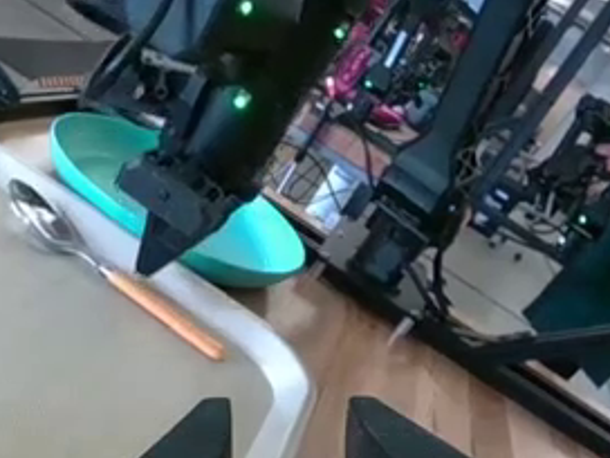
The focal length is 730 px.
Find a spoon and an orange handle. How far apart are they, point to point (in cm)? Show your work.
Spoon: at (50, 223), depth ≈ 50.0 cm
Orange handle: at (128, 288), depth ≈ 49.5 cm
Gap in the image plane ≈ 7.1 cm
Depth gap = 50.0 - 49.5 = 0.5 cm
Distance = √(gap in the image plane² + depth gap²) = √(7.1² + 0.5²) = 7.1 cm
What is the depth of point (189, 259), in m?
0.547
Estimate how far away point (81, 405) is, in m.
0.380
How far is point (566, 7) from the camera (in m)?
0.599
